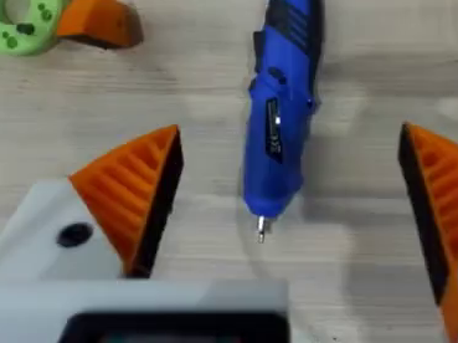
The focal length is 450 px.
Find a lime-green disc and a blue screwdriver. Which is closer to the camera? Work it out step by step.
Lime-green disc: at (13, 1), depth ≈ 40.5 cm
Blue screwdriver: at (282, 108), depth ≈ 35.5 cm
Depths: 35.5 < 40.5
Closer: blue screwdriver
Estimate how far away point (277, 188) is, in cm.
35.6
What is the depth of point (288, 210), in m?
0.40
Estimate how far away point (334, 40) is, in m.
0.39
